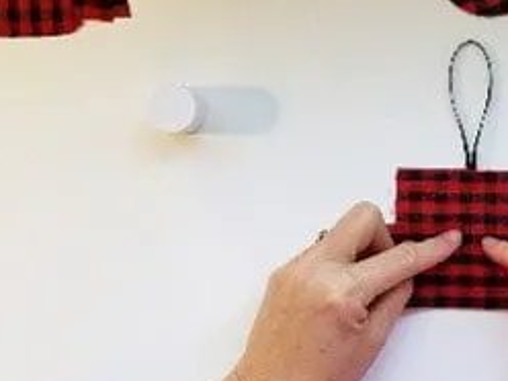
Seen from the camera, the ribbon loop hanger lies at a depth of 108 centimetres.
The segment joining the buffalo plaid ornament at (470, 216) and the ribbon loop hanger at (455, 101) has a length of 7 centimetres.
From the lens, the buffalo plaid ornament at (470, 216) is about 108 centimetres away.
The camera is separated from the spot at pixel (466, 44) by 108 centimetres.
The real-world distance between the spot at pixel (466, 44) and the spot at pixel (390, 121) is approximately 7 centimetres.
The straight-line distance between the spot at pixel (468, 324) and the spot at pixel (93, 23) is 31 centimetres.
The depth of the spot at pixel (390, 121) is 108 centimetres.
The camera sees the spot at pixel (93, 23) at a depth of 108 centimetres.
